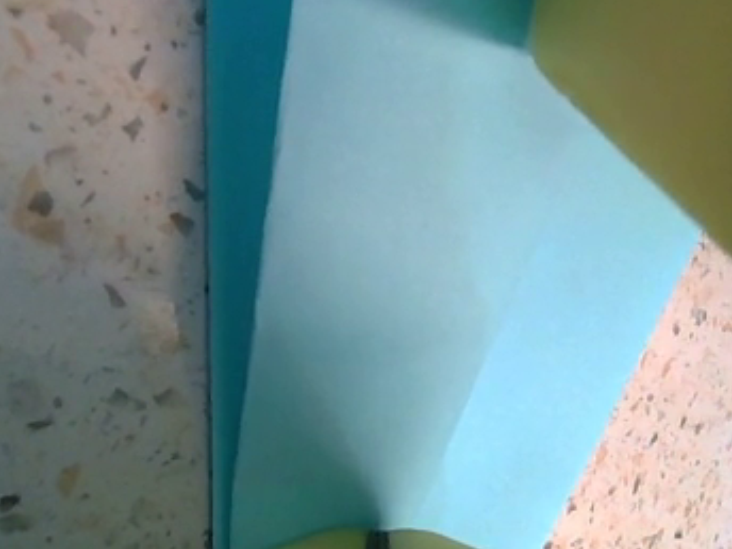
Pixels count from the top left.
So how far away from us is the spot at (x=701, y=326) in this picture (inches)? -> 5.8 inches
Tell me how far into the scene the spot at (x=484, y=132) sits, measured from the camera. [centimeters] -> 8.6 centimeters
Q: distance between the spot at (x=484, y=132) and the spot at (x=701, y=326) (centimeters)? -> 8.0 centimeters
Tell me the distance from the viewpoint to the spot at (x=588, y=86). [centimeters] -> 6.7 centimeters
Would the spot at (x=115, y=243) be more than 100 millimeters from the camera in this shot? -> No
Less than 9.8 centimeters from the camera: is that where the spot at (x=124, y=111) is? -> Yes
